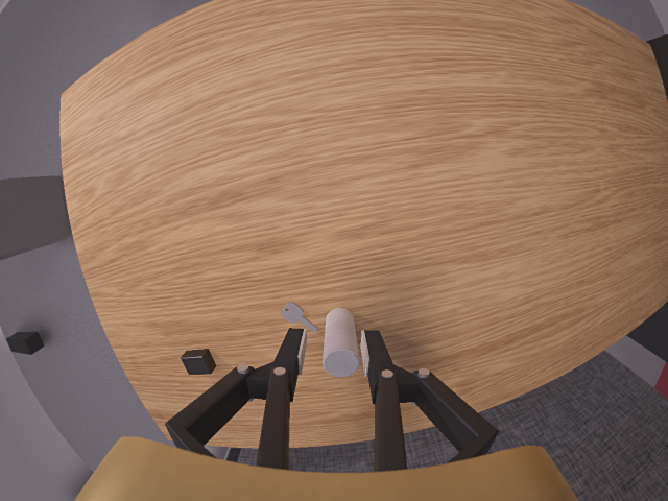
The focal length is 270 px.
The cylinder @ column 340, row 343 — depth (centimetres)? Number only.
23
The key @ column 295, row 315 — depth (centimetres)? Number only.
30
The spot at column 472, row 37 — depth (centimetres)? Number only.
23
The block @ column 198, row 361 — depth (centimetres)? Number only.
30
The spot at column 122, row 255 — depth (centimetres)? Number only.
29
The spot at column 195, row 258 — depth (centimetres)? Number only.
29
